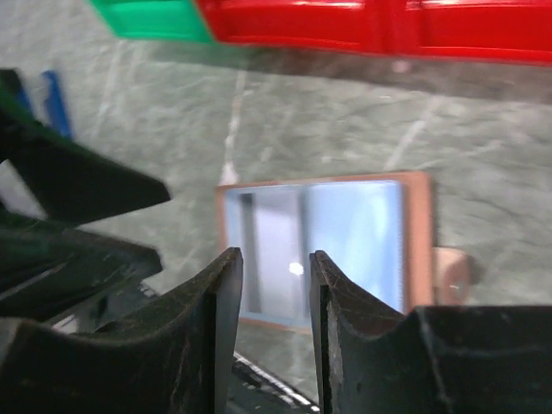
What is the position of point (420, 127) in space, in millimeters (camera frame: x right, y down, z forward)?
(79, -43, 203)

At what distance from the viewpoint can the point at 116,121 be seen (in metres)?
0.379

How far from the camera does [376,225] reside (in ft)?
0.708

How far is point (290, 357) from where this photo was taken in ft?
0.879

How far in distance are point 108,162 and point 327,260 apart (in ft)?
0.548

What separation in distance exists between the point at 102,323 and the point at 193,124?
0.806ft

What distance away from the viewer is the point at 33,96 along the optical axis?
0.429 meters

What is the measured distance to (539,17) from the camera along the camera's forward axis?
134 mm

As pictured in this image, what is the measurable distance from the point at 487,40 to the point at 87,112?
38.9cm

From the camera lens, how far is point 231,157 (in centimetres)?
28.8

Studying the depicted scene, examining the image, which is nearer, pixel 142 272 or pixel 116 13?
pixel 142 272

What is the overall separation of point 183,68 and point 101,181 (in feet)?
0.424

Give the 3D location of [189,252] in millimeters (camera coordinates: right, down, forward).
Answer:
(-74, 39, 326)

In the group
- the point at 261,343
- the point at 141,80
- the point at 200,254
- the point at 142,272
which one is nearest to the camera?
the point at 142,272

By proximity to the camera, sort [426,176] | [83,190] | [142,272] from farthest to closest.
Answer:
1. [83,190]
2. [426,176]
3. [142,272]

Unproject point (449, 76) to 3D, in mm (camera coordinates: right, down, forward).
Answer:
(90, -68, 192)

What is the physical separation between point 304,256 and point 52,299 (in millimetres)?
141

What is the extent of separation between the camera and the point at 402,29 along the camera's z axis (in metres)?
0.164

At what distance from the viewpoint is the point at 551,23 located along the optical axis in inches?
5.25

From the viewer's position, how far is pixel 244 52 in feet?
0.894

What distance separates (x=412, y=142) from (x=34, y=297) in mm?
200

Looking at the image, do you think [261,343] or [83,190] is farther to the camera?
[261,343]

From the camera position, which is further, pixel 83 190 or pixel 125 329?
pixel 83 190
